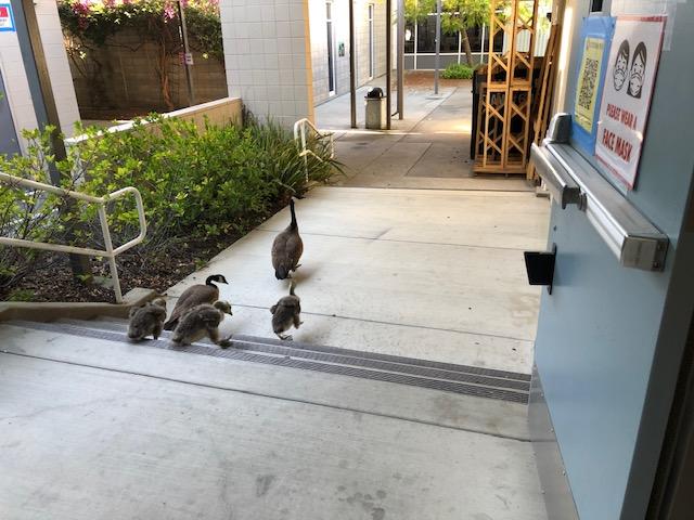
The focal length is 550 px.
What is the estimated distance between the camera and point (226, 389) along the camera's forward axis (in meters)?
3.06

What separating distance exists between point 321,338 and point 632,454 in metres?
3.17

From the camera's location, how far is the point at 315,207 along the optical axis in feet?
25.5

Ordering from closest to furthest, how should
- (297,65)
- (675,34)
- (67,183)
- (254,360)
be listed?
(675,34)
(254,360)
(67,183)
(297,65)

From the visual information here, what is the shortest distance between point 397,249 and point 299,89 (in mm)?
5172

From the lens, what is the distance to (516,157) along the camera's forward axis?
9.45 meters

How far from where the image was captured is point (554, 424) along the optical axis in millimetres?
2152

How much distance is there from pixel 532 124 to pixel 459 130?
4166 millimetres

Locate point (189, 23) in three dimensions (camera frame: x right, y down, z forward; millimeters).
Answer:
(-4718, -7085, 16484)

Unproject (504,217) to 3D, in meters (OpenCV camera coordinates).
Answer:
(2.01, -0.55, 7.04)

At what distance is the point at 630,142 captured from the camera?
57.5 inches

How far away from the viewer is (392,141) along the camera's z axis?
39.6 feet

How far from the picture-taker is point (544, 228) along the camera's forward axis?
661 cm

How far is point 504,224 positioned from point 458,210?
782 mm

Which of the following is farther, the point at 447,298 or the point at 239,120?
the point at 239,120

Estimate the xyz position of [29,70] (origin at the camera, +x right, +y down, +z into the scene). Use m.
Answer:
(-2.51, -1.50, 4.36)

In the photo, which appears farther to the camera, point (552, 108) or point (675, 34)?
point (552, 108)

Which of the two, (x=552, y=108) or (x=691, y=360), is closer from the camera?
(x=691, y=360)

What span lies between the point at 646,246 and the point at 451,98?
1871cm

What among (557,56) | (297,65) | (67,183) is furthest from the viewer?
(297,65)

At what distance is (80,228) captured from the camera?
512 cm

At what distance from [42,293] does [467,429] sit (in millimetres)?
3935

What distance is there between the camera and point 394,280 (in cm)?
532
